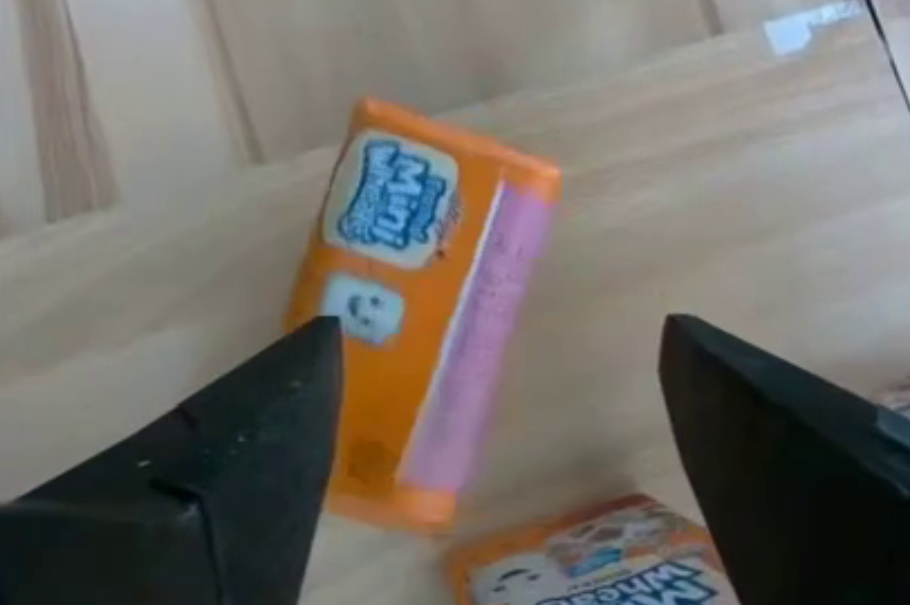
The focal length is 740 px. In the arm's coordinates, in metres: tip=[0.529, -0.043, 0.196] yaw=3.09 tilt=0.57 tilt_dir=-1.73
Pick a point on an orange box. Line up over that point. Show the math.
Orange box: pixel (420, 305)
Spot straight below the gripper: (500, 364)
Offset right in the picture ≈ -0.015 m
Offset up in the picture ≈ 0.010 m
Picture right, in the arm's axes = (cos(yaw), sin(yaw)) = (cos(3.09), sin(3.09)) = (-0.999, 0.052)
Picture up, in the arm's axes = (-sin(yaw), cos(yaw)) = (-0.052, -0.999)
Move = offset right * picture right + offset up * picture up = -0.015 * (-0.999, 0.052) + 0.010 * (-0.052, -0.999) = (0.014, -0.011) m
Target = tip + move = (0.529, -0.043) + (0.014, -0.011) = (0.543, -0.054) m
Distance to move = sqrt(0.014^2 + (-0.011)^2) = 0.018 m
Lined up before the move (within 0.02 m)? 0.018 < 0.02, so yes
